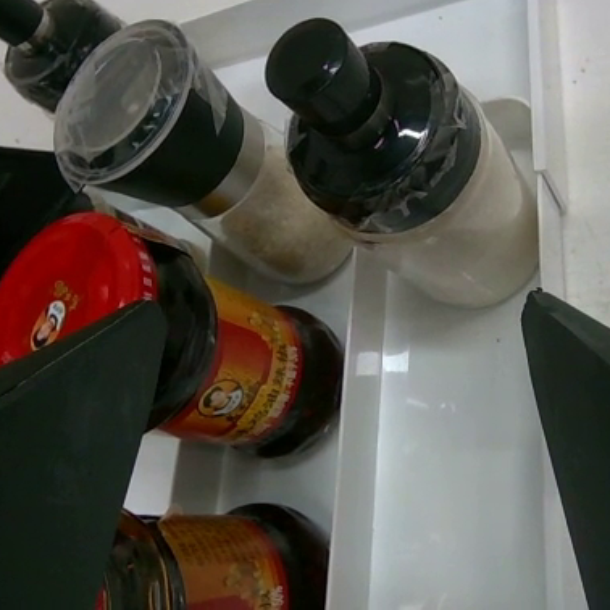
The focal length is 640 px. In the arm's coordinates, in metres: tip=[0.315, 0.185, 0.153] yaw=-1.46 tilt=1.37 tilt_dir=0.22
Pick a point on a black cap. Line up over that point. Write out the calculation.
Black cap: at (7, 12)
Spot straight below the gripper: (501, 405)
Offset right in the picture ≈ -0.165 m
Offset up in the picture ≈ 0.163 m
Picture right, in the arm's axes = (cos(yaw), sin(yaw)) = (cos(-1.46), sin(-1.46)) = (0.111, -0.994)
Picture up, in the arm's axes = (-sin(yaw), cos(yaw)) = (0.994, 0.111)
Move = offset right · picture right + offset up · picture up = -0.165 · (0.111, -0.994) + 0.163 · (0.994, 0.111) = (0.144, 0.182) m
Goal = tip + move = (0.315, 0.185) + (0.144, 0.182) = (0.459, 0.367) m
Length of the move = √(0.144² + 0.182²) = 0.232 m
Lined up before the move (within 0.02 m)? 0.232 ≥ 0.02, so no
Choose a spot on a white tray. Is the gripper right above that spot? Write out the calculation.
White tray: at (433, 493)
Spot straight below the gripper: (501, 405)
Offset right in the picture ≈ -0.032 m
Offset up in the picture ≈ -0.031 m
Picture right, in the arm's axes = (cos(yaw), sin(yaw)) = (cos(-1.46), sin(-1.46)) = (0.111, -0.994)
Picture up, in the arm's axes = (-sin(yaw), cos(yaw)) = (0.994, 0.111)
Move = offset right · picture right + offset up · picture up = -0.032 · (0.111, -0.994) + (-0.031) · (0.994, 0.111) = (-0.034, 0.028) m
Goal = tip + move = (0.315, 0.185) + (-0.034, 0.028) = (0.281, 0.213) m
Length of the move = √((-0.034)² + 0.028²) = 0.044 m
Lined up (within 0.02 m)? 0.044 ≥ 0.02, so no
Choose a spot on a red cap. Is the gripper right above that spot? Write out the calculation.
Red cap: at (86, 267)
Spot straight below the gripper: (501, 405)
Offset right in the picture ≈ -0.080 m
Offset up in the picture ≈ 0.024 m
Picture right, in the arm's axes = (cos(yaw), sin(yaw)) = (cos(-1.46), sin(-1.46)) = (0.111, -0.994)
Picture up, in the arm's axes = (-sin(yaw), cos(yaw)) = (0.994, 0.111)
Move = offset right · picture right + offset up · picture up = -0.080 · (0.111, -0.994) + 0.024 · (0.994, 0.111) = (0.015, 0.082) m
Goal = tip + move = (0.315, 0.185) + (0.015, 0.082) = (0.330, 0.267) m
Length of the move = √(0.015² + 0.082²) = 0.083 m
Lined up (within 0.02 m)? 0.083 ≥ 0.02, so no
